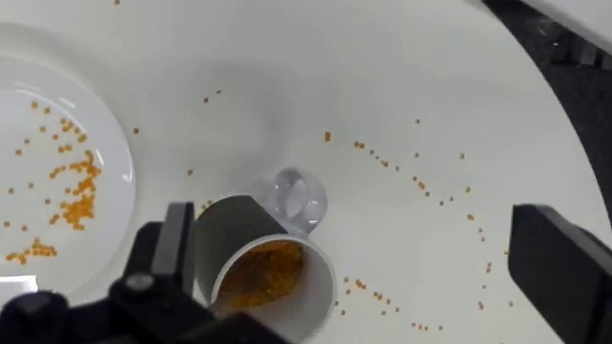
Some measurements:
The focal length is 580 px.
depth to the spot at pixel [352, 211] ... 20.1 in
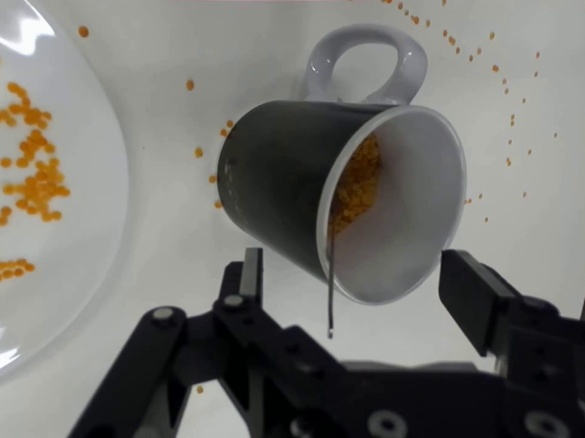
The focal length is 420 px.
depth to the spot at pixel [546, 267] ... 20.4 in
